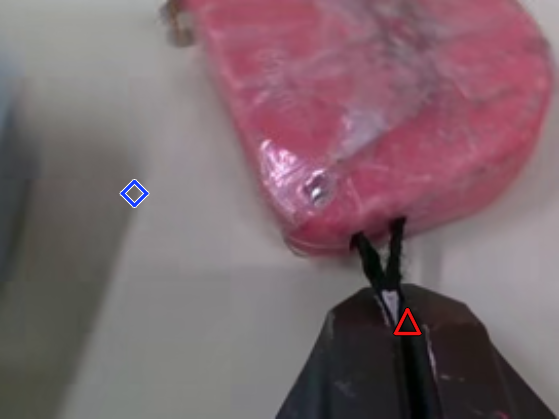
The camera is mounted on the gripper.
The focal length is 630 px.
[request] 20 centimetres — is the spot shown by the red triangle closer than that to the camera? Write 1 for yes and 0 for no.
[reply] 1
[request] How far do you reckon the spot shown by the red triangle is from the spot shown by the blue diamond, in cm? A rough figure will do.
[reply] 5 centimetres
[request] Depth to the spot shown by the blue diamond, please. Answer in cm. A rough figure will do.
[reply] 11 centimetres
